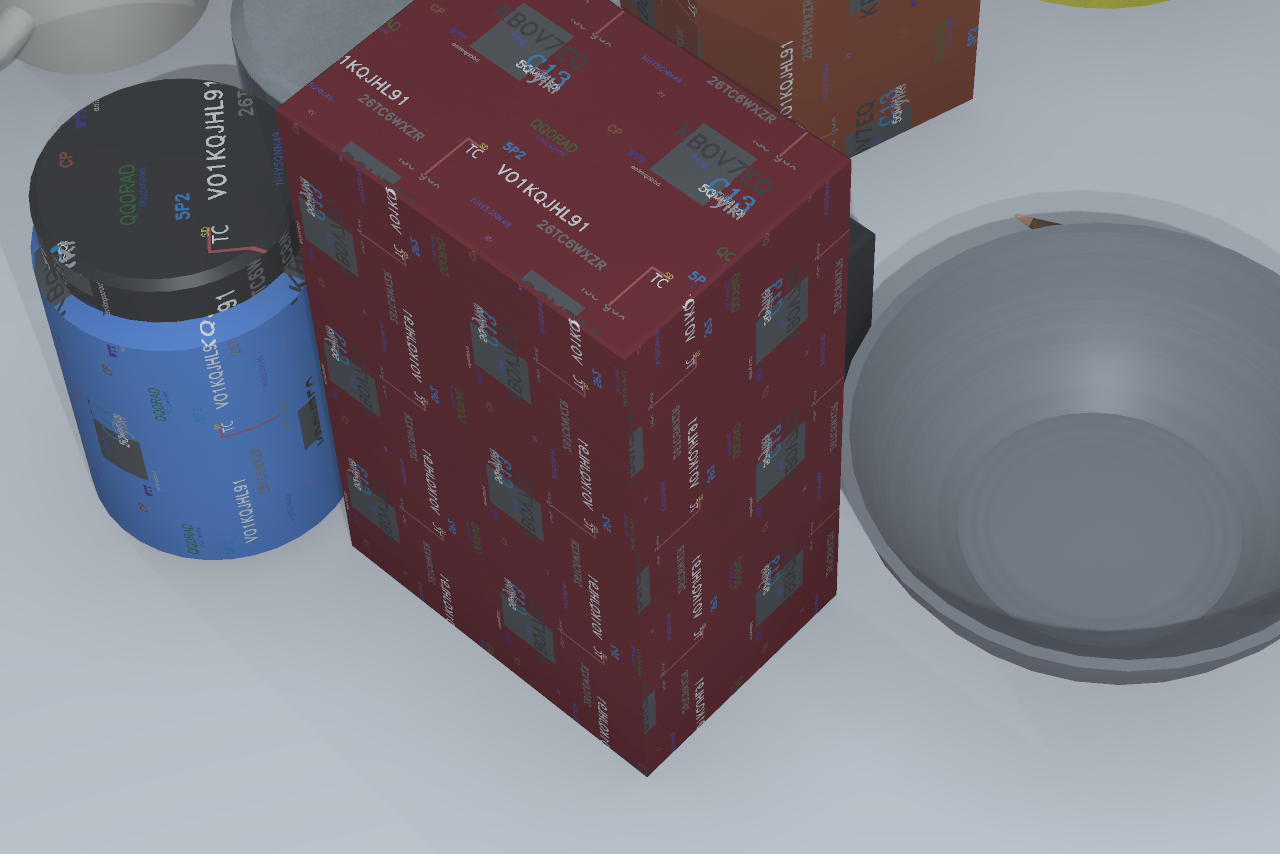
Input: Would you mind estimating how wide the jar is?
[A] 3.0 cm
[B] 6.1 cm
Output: B
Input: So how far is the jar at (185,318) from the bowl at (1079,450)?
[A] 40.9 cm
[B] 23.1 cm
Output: B
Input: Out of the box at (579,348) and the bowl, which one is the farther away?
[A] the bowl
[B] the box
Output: A
